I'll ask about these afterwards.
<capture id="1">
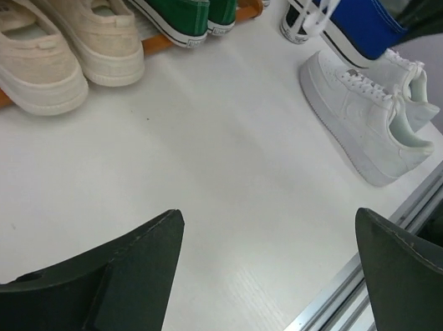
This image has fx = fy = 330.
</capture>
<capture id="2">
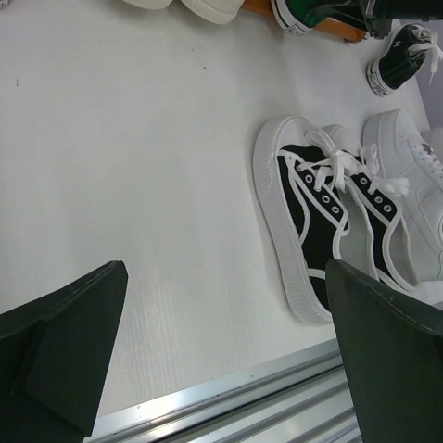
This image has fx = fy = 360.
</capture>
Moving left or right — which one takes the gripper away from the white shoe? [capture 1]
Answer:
left
